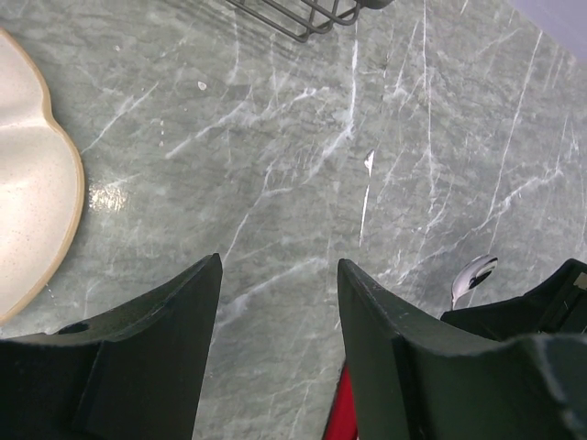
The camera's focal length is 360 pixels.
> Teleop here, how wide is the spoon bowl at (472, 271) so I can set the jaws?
2.0 centimeters
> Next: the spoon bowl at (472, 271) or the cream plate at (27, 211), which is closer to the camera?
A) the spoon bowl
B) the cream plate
B
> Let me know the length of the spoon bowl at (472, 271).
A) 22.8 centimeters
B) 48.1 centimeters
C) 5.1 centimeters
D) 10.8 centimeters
C
